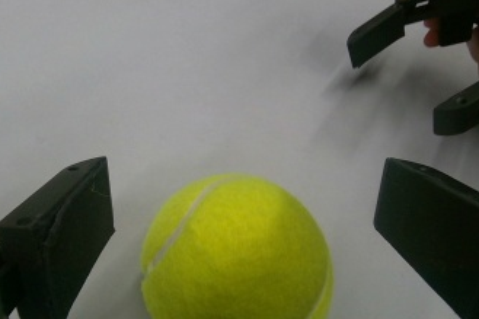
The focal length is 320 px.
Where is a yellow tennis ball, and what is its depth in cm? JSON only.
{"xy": [238, 281], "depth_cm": 8.2}
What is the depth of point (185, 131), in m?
0.18
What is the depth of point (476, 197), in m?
0.07
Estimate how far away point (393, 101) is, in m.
0.24
